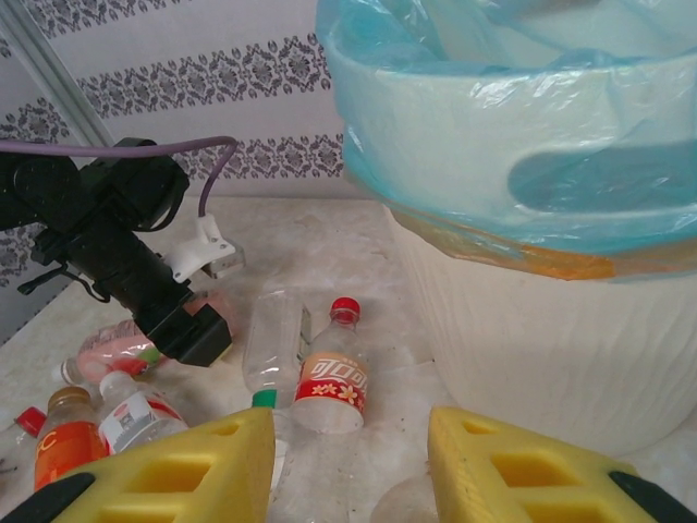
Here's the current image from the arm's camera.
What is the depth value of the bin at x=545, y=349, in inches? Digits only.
9.0
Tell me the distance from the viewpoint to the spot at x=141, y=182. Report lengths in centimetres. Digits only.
37.9
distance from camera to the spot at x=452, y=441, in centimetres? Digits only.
7.5
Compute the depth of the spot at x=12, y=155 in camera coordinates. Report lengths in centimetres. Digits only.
29.5
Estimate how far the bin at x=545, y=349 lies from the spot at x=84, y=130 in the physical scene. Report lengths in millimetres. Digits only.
834
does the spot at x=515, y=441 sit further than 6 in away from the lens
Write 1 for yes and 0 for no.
0
